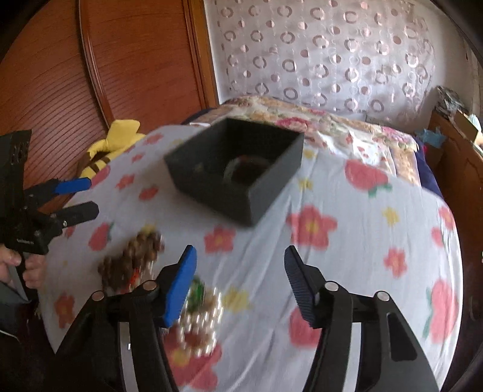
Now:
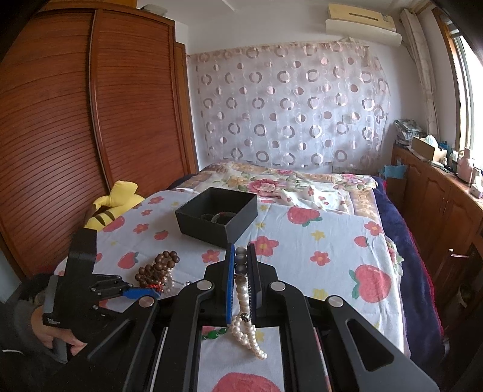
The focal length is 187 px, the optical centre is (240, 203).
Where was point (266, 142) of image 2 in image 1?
[295, 79]
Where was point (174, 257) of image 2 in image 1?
[156, 243]
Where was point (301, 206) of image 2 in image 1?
[341, 155]
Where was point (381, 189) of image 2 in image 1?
[421, 154]
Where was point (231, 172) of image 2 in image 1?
[256, 106]
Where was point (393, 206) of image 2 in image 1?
[433, 178]
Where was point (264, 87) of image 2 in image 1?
[295, 22]
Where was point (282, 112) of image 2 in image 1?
[315, 49]
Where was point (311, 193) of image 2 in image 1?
[350, 141]
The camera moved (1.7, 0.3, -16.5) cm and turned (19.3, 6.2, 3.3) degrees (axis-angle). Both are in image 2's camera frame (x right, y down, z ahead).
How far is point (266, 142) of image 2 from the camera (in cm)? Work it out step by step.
Same point in image 1: (295, 79)
Lens distortion: too large to triangulate
Depth: about 208.7 cm
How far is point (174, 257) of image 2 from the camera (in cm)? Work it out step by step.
Same point in image 1: (156, 243)
Lens distortion: too large to triangulate
Depth: about 31.0 cm
